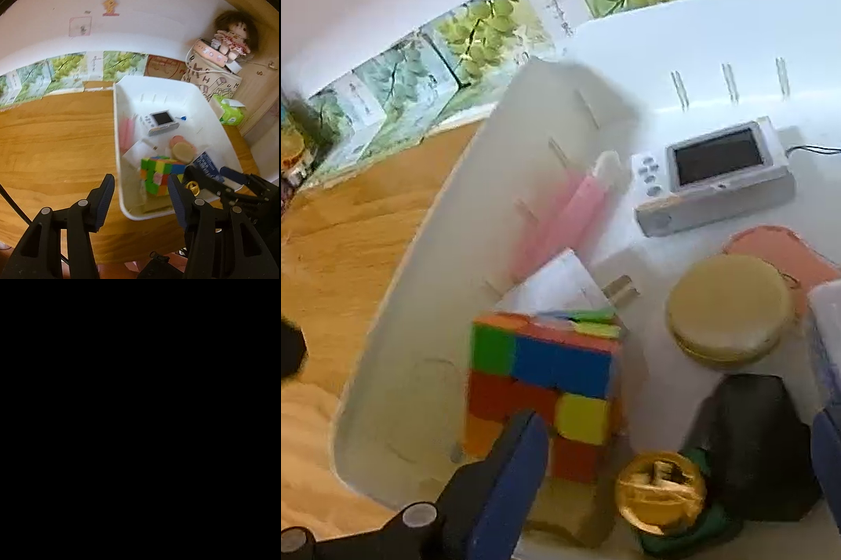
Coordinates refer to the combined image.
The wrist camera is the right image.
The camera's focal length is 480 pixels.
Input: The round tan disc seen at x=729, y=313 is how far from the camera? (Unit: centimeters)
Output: about 18.7 cm
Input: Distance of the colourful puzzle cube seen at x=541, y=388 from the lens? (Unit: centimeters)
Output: about 17.4 cm
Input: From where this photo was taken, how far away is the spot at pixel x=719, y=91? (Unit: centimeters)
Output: about 31.9 cm
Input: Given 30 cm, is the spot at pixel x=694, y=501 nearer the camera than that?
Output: yep
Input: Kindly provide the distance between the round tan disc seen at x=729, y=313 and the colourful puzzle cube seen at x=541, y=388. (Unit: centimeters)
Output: about 8.1 cm
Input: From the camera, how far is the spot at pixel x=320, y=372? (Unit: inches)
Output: about 15.3 in
